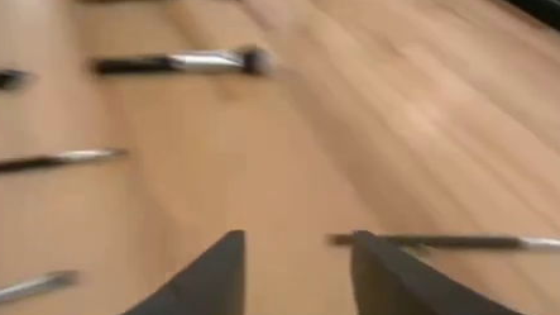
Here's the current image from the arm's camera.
pixel (120, 34) farther than pixel (99, 240) by: 13.5 centimetres.
farther item, pixel (546, 130) vs pixel (192, 313): Pixel (546, 130).
how much farther pixel (188, 258) is than pixel (396, 289): 13.4 centimetres.
point-to-point distance pixel (192, 313)–pixel (120, 34): 34.1 centimetres.
